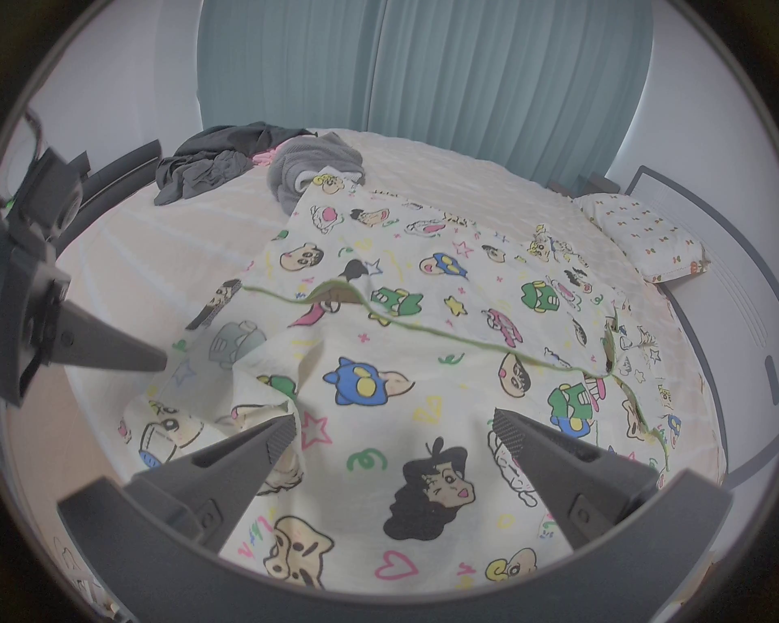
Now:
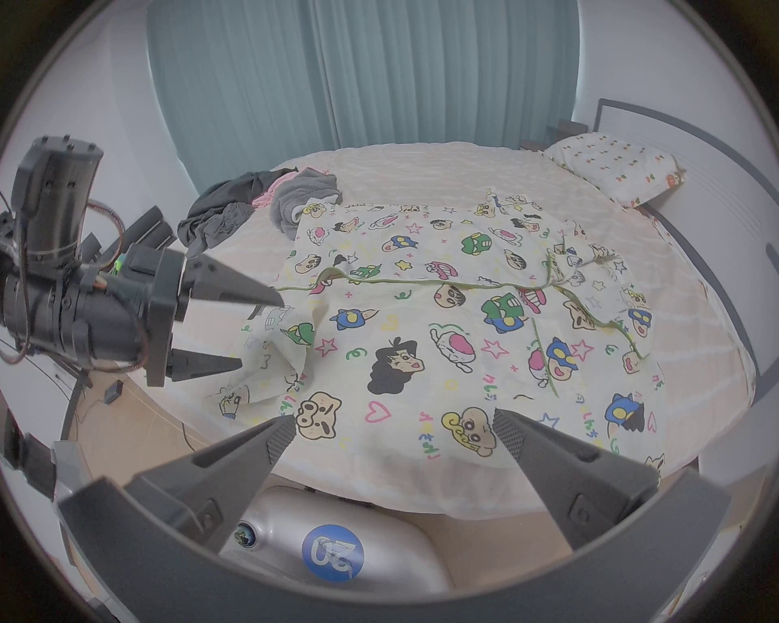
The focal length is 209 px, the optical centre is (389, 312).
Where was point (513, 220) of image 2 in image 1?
[566, 273]
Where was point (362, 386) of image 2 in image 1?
[374, 523]
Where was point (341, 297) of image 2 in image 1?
[350, 339]
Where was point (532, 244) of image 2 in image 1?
[591, 312]
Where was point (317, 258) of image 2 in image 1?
[317, 252]
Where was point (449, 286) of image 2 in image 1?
[515, 358]
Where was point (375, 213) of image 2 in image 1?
[412, 212]
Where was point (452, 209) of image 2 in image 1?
[504, 237]
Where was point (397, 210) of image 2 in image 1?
[440, 217]
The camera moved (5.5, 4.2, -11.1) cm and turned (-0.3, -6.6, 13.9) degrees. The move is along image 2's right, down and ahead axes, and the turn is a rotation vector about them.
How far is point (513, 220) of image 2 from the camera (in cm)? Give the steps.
Same point in image 1: (566, 273)
Lens distortion: too large to triangulate
Estimated depth ≈ 35.2 cm
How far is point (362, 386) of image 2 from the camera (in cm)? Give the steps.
Same point in image 1: (374, 523)
Lens distortion: too large to triangulate
Estimated depth ≈ 19.3 cm
